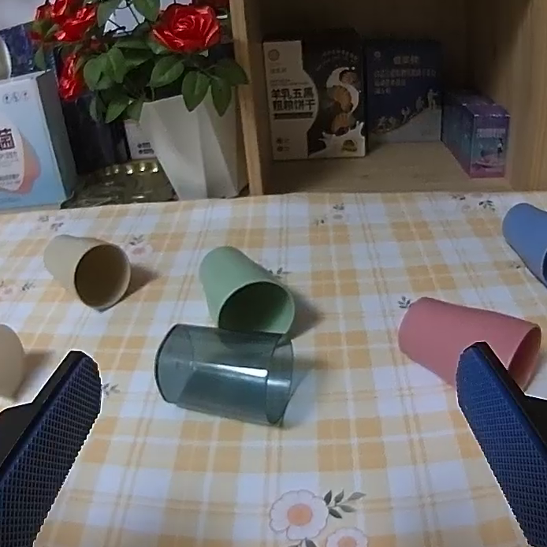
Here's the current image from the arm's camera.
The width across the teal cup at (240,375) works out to 64 mm.
